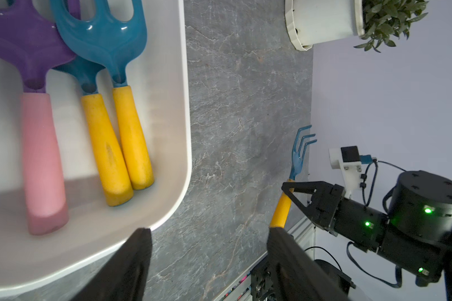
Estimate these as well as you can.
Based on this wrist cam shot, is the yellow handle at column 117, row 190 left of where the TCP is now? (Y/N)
Y
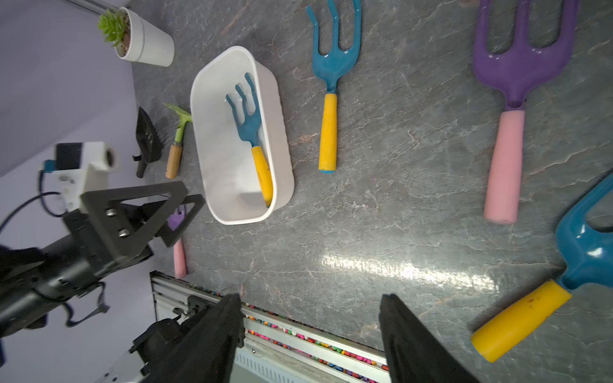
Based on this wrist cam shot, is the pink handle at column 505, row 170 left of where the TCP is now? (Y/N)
N
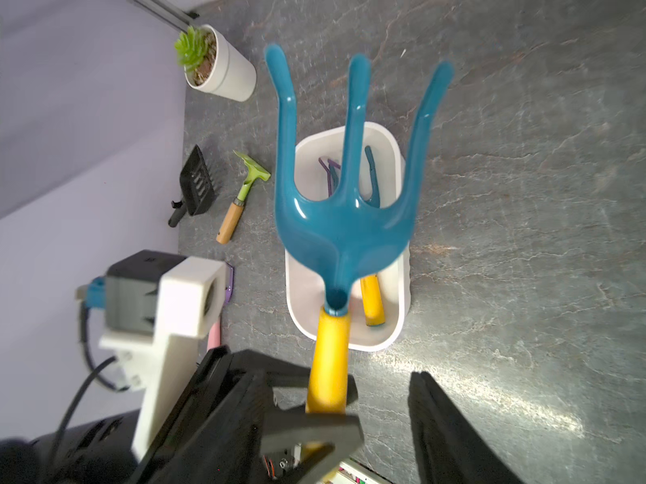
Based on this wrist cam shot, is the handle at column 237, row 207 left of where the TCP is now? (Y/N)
Y
